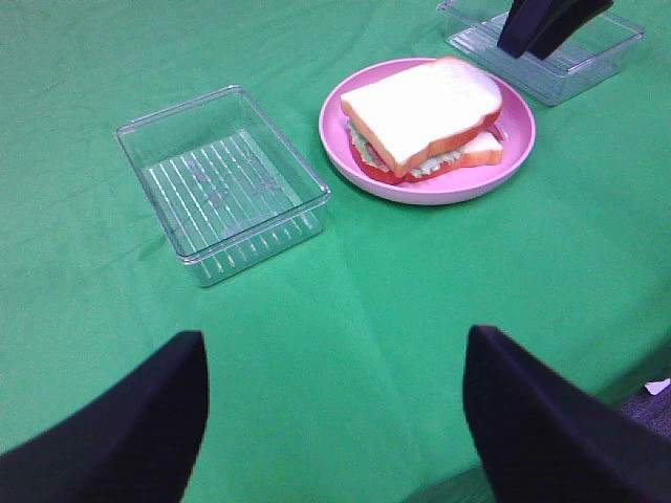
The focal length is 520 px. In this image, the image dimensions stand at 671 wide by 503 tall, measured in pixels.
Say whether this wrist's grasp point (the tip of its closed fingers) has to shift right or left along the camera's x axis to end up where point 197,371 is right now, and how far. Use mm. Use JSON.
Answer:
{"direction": "left", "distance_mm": 29}

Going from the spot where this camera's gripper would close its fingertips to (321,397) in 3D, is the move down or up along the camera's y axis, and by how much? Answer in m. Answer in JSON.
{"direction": "down", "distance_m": 0.088}

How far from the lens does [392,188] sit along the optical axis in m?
0.46

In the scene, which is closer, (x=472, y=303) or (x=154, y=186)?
(x=472, y=303)

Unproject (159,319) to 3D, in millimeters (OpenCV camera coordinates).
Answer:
(-138, 72, 414)

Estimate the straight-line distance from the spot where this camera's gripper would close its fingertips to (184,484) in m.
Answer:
0.04

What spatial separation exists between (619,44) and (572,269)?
0.28 meters

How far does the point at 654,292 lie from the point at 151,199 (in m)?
0.42

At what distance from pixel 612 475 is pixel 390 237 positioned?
395 millimetres

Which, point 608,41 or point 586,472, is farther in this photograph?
point 608,41

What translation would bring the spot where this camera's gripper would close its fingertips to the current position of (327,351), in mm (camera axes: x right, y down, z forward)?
(-4, 61, 268)

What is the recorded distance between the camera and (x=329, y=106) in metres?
0.54

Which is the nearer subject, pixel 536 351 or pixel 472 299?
pixel 536 351

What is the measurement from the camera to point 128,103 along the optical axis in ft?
1.99

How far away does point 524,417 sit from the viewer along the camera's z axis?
89 millimetres

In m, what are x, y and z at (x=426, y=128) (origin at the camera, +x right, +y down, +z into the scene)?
(0.085, -0.092, 0.474)

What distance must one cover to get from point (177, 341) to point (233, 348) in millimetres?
296

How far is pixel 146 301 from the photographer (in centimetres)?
42.6

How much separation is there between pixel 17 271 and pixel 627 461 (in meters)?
0.49

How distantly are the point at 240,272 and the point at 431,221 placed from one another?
175 mm

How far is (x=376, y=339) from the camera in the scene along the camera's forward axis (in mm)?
394

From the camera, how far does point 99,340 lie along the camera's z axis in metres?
0.41

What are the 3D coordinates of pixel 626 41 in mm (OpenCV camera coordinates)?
(313, -200, 558)

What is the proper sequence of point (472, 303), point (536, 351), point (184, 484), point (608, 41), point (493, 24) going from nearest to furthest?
1. point (184, 484)
2. point (536, 351)
3. point (472, 303)
4. point (608, 41)
5. point (493, 24)

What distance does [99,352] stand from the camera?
1.303ft

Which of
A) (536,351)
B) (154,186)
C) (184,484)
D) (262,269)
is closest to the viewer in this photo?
(184,484)

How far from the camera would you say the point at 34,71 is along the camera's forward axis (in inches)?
25.94
